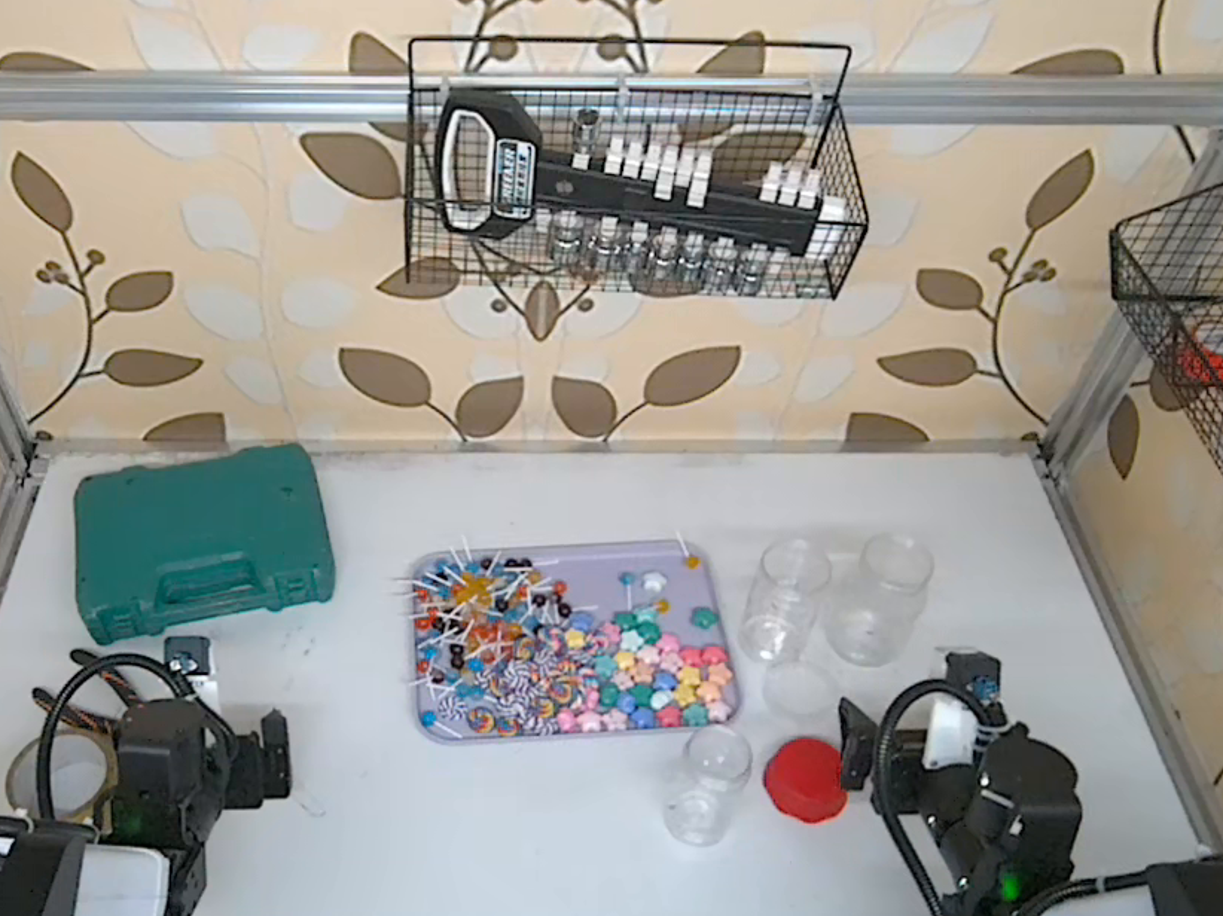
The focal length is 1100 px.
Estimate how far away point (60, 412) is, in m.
1.231
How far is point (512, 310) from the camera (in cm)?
112.2
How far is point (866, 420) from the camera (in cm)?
123.1
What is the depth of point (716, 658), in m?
1.037
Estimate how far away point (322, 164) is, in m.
1.000
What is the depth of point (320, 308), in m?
1.122
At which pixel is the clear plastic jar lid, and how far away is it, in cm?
(795, 692), 104.0 cm
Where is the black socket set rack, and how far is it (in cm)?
(493, 171), 87.3 cm
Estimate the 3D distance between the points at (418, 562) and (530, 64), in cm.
47.5
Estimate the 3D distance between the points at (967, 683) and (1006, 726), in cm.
3.9
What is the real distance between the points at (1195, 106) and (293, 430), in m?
0.907
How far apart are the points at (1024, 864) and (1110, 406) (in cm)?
68.0
